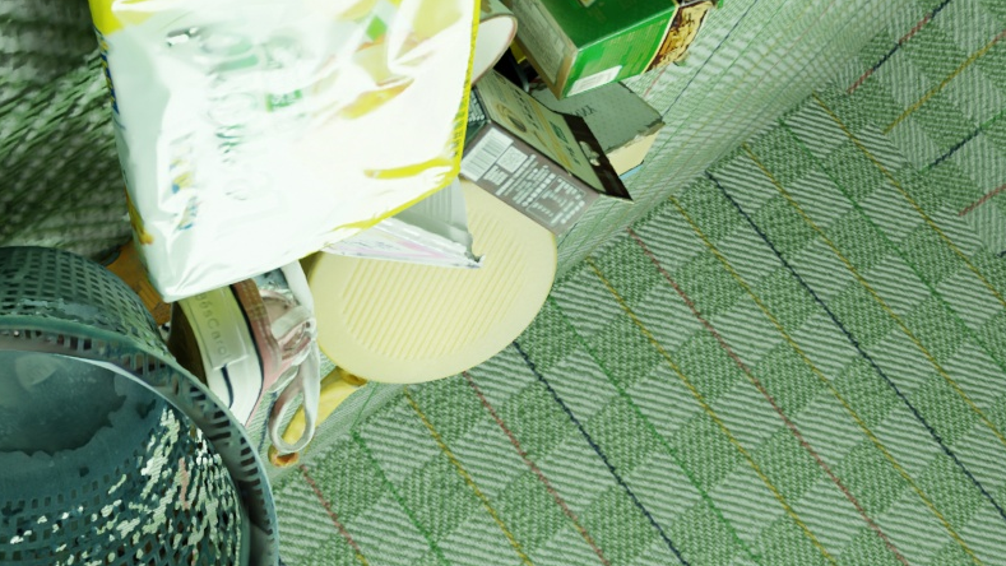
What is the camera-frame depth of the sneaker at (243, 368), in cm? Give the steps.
Opposite edges: (286, 264), (286, 462)
Physical size across the view: about 11.5 cm
Size in pixels = 462 - 264 = 198 px
Focal length: about 1170 px
Depth = focal length * physical size / size in pixels = 1170 * 11.5 / 198 = 68.0 cm
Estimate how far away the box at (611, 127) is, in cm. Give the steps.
Opposite edges: (538, 89), (629, 172)
Physical size across the view: about 10.0 cm
Size in pixels = sqrt((629 - 538)^2 + (172 - 89)^2) = 123 px
Depth = focal length * physical size / size in pixels = 1170 * 10.0 / 123 = 95.1 cm
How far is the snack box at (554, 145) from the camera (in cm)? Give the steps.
Opposite edges: (469, 101), (630, 199)
Physical size across the view: about 12.7 cm
Size in pixels = sqrt((630 - 469)^2 + (199 - 101)^2) = 188 px
Depth = focal length * physical size / size in pixels = 1170 * 12.7 / 188 = 79.0 cm
